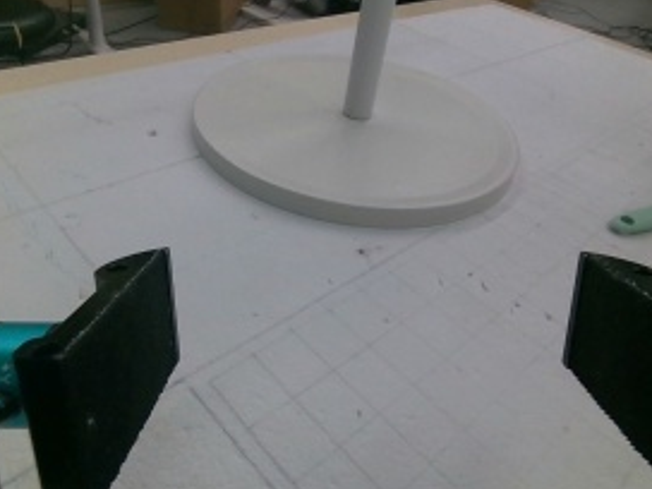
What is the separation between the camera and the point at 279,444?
0.555ft

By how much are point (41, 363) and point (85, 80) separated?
351 millimetres

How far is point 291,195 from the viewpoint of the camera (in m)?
0.27

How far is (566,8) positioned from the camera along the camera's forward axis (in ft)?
10.01

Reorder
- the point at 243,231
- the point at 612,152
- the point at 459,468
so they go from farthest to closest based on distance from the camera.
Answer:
the point at 612,152
the point at 243,231
the point at 459,468

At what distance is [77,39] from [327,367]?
2.06 m

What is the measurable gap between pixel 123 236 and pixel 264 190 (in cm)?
7.4

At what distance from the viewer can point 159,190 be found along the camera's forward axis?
0.27m

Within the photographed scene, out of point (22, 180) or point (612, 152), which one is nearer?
point (22, 180)

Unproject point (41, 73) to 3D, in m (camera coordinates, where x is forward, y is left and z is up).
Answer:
(0.364, 0.200, 0.120)

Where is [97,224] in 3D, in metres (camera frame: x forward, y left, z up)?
(0.244, 0.108, 0.010)

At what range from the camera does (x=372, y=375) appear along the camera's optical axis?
19.6 centimetres

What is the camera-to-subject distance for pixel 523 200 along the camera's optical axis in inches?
12.17

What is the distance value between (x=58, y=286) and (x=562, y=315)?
218 millimetres

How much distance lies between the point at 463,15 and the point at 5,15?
86.5 cm

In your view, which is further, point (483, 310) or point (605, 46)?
point (605, 46)

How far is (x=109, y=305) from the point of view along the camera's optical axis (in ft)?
0.25

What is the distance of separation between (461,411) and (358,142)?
0.18m

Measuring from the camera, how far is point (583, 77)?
19.69 inches

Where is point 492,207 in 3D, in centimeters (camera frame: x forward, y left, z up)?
(29.8, -9.5, 2.1)

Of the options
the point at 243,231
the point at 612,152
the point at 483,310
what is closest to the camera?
the point at 483,310

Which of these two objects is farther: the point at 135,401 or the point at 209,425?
the point at 209,425

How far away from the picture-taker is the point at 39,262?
0.22 metres
